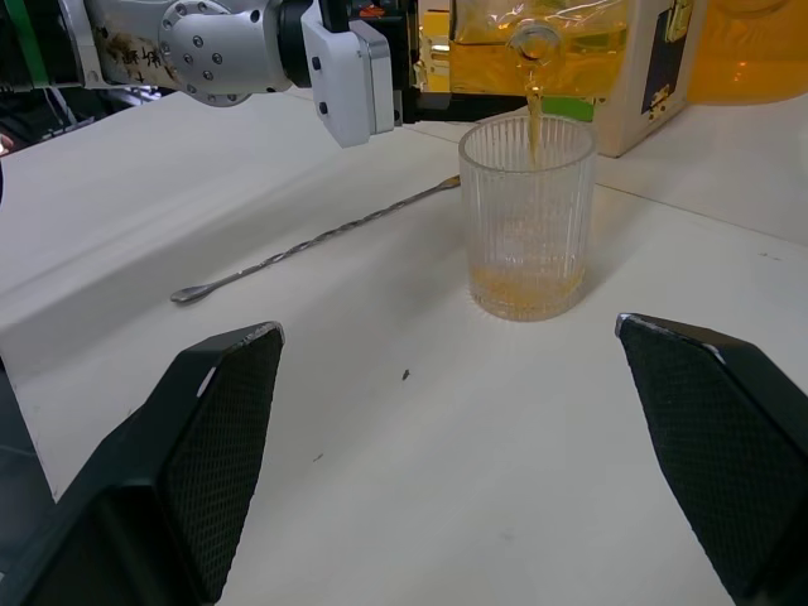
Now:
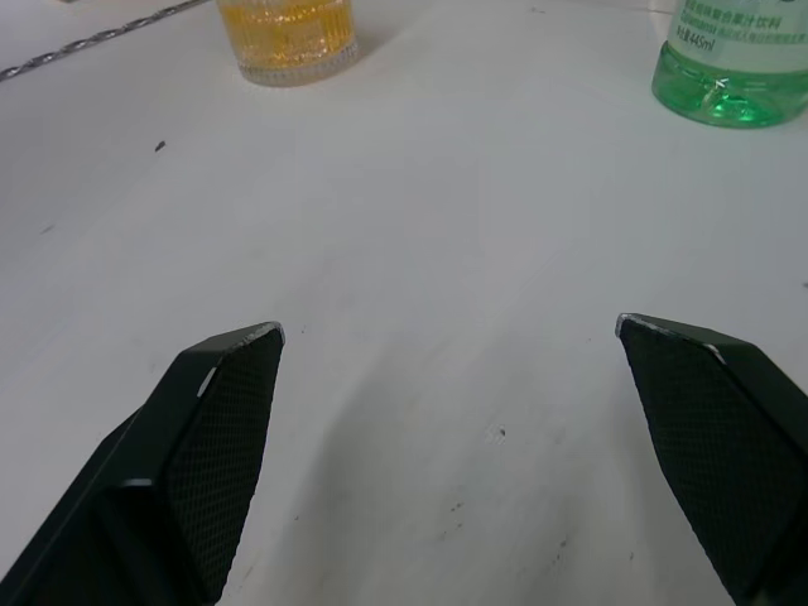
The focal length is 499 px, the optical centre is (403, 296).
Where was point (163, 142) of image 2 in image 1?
[407, 370]
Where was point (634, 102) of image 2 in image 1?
out of view
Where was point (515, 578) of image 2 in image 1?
out of view
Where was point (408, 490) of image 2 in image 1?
out of view
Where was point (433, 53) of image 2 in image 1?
[661, 298]
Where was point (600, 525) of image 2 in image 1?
out of view
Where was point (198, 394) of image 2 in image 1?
on the gripper
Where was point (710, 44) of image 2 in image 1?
out of view
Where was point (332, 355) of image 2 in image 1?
out of view
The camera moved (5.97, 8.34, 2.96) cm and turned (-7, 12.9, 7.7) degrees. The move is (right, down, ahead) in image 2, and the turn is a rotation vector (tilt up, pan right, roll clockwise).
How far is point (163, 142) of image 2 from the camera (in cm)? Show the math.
Match in image 1: (407, 370)
Lens distortion: small
Without the rotation = (407, 370) rotated by (7, -12.9, -7.7) degrees = (300, 316)
Shift in y = 316 - 142 = 174 px
Pixels from centre = 316 - 296 = 20 px
Depth = (focal length · move down - pixels from centre · move ahead) / shift = (499 · 8.34 - 20 · 2.96) / 174 = (4161.66 - 59.2) / 174 = 4102.46 / 174 = 23.6 cm
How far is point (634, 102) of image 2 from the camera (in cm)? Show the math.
Match in image 1: out of view, so can't triangulate
Depth by eye ≈ 22.3 cm
